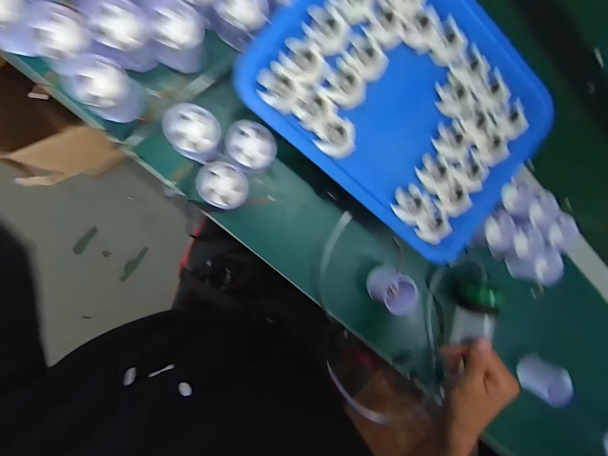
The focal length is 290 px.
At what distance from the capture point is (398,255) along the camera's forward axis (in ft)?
1.506

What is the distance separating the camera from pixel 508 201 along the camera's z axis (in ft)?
1.454

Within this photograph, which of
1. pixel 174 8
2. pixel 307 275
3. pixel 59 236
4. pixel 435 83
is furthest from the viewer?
pixel 59 236

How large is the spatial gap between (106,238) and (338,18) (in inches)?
41.81

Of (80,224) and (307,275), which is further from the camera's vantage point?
(80,224)

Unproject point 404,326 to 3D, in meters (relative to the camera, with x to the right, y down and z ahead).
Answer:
(0.162, 0.158, 0.476)

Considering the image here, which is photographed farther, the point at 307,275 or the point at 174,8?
the point at 307,275

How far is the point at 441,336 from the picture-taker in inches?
19.46

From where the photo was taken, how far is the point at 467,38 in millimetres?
347

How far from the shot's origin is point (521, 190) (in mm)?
440

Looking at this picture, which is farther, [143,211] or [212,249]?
[143,211]

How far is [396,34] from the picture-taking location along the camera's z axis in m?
0.338

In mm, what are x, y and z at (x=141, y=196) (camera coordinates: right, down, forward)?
(-576, -112, 1047)

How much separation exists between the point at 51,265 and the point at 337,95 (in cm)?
111.6

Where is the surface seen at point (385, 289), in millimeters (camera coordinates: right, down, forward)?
(118, 89, 426)

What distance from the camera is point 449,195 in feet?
1.228

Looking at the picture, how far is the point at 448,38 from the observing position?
351mm

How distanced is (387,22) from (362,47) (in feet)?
0.139

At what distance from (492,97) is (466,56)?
0.203 feet

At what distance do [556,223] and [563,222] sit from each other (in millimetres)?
17

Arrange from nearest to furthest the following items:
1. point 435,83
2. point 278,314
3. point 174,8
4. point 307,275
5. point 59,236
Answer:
point 174,8
point 435,83
point 307,275
point 278,314
point 59,236

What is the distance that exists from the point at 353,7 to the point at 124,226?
1.032m

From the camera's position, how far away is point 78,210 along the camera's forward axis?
0.998 meters
